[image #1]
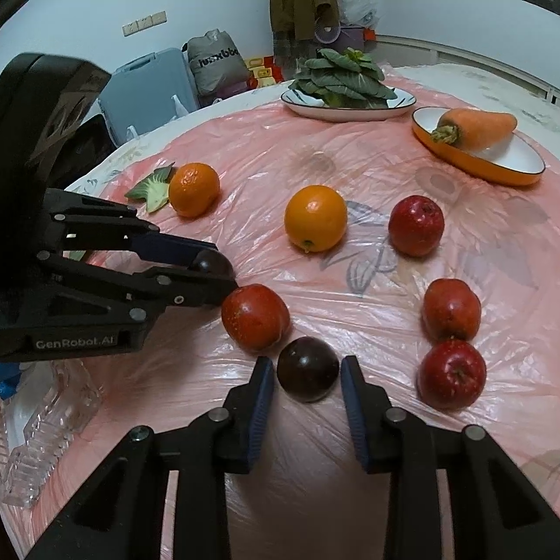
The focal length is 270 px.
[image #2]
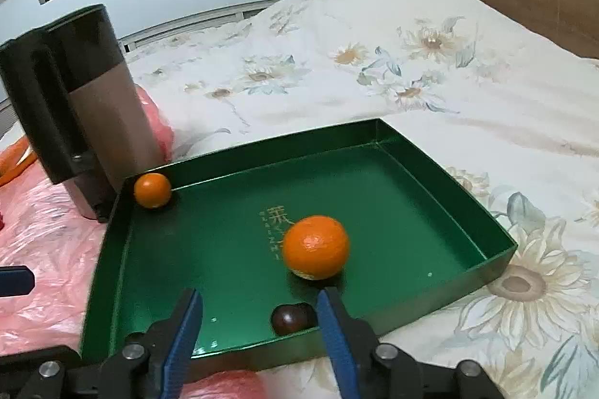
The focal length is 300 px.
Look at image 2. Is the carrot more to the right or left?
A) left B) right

A)

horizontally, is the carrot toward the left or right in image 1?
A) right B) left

A)

